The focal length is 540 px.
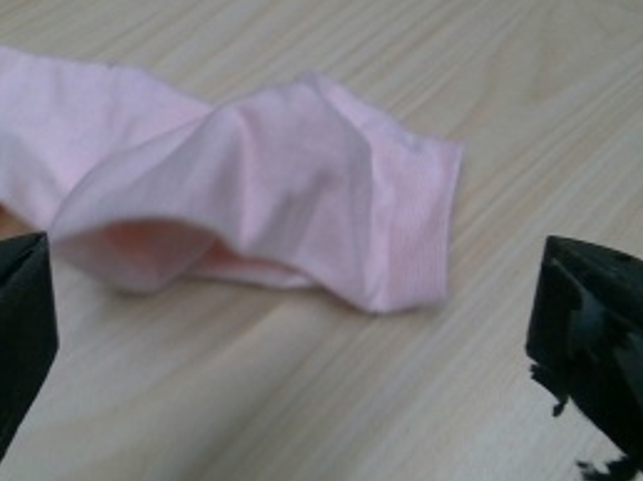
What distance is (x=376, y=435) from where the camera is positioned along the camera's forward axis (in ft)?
0.551

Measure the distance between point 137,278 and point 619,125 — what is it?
0.667 feet

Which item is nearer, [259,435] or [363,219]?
[259,435]

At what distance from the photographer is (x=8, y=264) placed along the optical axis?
7.5 centimetres

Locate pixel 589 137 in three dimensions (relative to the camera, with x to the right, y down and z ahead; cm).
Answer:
(10.7, -4.2, 23.4)

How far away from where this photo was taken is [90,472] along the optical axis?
0.484 ft

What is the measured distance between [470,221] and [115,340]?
0.132m

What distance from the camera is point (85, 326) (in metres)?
0.164

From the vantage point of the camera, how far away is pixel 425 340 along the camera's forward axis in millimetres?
184

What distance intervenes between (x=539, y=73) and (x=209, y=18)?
14.5 centimetres

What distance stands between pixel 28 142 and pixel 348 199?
0.396 ft

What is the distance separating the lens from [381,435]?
0.168 m

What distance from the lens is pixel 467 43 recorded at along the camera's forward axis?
0.247m

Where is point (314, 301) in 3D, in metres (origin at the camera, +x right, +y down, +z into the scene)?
(-0.003, 0.020, 0.182)

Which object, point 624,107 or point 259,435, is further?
point 624,107

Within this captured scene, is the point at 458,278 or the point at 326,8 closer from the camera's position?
the point at 458,278

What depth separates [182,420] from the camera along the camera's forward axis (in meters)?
0.159

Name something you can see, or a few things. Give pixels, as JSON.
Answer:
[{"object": "pink cloth", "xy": [189, 187]}]
